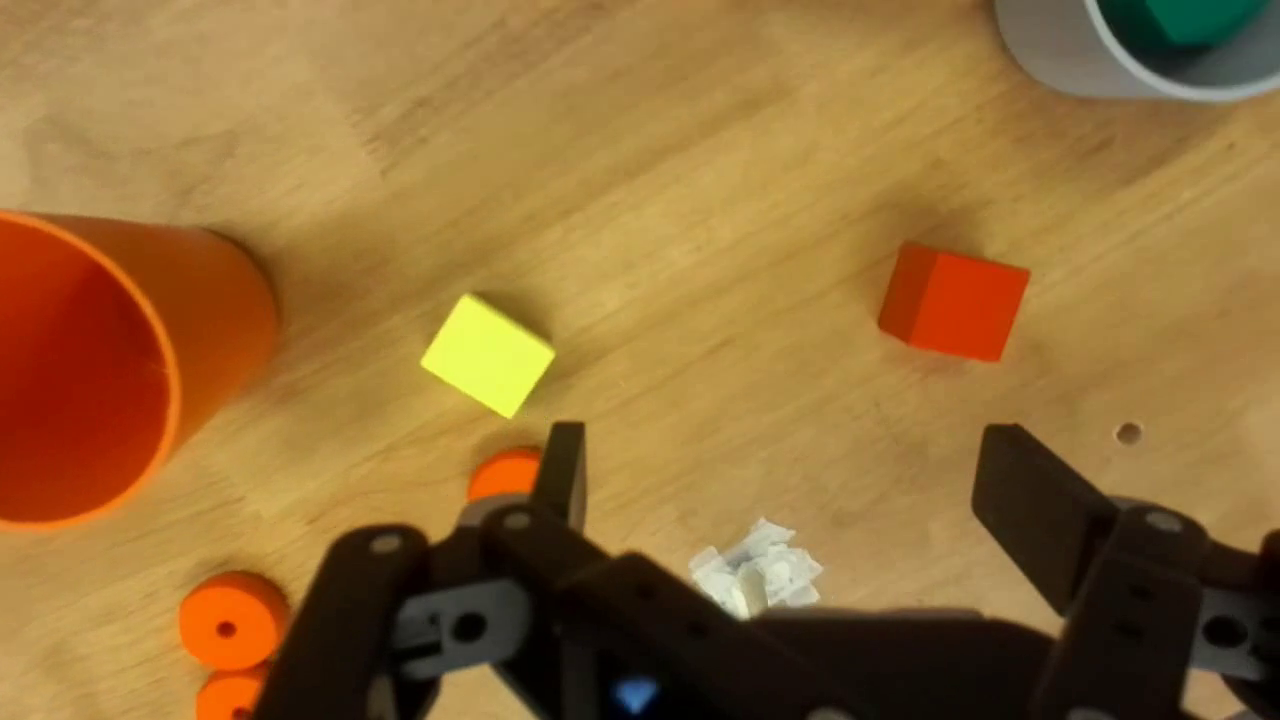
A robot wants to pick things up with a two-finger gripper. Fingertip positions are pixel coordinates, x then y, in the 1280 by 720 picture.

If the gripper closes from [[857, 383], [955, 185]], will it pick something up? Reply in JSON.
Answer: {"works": true}

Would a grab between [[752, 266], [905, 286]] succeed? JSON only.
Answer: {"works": false, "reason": "finger_hits_object"}

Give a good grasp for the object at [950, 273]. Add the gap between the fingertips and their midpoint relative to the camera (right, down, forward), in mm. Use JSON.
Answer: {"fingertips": [[920, 401], [995, 193]], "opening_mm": 76, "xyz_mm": [110, -22, 257]}

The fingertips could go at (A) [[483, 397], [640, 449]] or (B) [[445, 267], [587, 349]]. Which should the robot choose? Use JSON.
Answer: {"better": "B", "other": "finger_hits_object"}

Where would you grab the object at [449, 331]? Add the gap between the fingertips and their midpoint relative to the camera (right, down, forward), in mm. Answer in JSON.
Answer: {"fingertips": [[425, 294], [565, 386]], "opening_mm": 56, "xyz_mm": [-50, -8, 252]}

